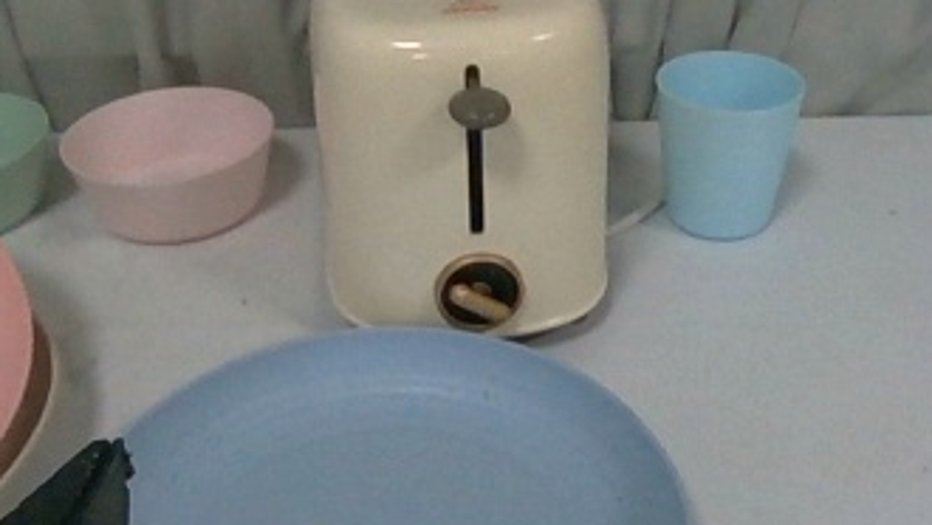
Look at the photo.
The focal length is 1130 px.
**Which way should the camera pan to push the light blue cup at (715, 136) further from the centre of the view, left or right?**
left

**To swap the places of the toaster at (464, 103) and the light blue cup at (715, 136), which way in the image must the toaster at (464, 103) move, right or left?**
right

